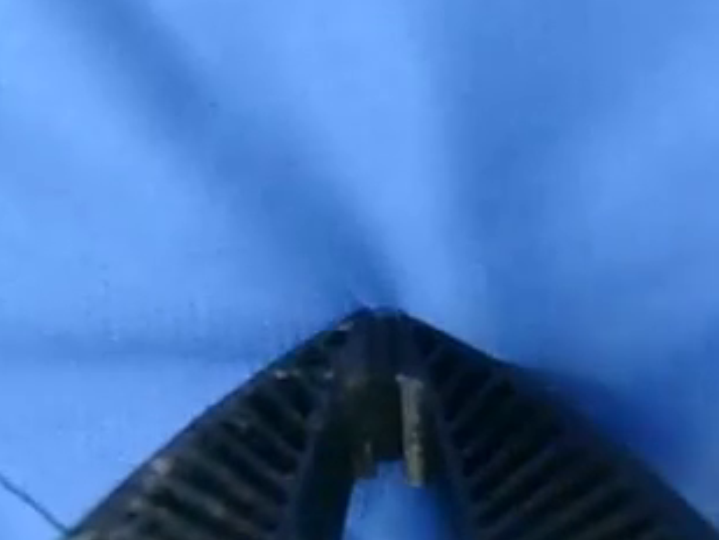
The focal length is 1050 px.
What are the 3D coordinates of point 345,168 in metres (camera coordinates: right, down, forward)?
(-0.002, -0.012, 0.125)

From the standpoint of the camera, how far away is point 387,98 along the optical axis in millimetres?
120

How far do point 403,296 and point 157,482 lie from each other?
4.0cm

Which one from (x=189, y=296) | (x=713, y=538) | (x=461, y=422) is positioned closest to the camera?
(x=713, y=538)

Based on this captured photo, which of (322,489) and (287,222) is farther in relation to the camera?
(287,222)

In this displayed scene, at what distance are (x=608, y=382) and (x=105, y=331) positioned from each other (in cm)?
6.3

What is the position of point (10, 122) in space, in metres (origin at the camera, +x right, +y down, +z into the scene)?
(-0.041, -0.018, 0.130)

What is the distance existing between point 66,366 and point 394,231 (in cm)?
4.6

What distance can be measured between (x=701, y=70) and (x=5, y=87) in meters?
0.08

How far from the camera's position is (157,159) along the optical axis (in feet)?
0.42

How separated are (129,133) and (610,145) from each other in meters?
0.06

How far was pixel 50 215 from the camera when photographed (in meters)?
0.13

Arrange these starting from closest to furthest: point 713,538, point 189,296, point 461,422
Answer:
point 713,538, point 461,422, point 189,296

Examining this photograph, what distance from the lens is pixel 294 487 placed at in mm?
102

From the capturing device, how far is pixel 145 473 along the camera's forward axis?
0.10 m

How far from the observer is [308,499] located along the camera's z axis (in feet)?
0.34

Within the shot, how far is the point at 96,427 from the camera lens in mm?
141

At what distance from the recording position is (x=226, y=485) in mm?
102

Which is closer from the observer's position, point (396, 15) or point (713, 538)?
point (713, 538)

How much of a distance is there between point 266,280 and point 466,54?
0.04m

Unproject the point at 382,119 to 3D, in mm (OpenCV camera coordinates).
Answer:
(3, -17, 121)

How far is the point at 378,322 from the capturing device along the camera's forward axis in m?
0.13
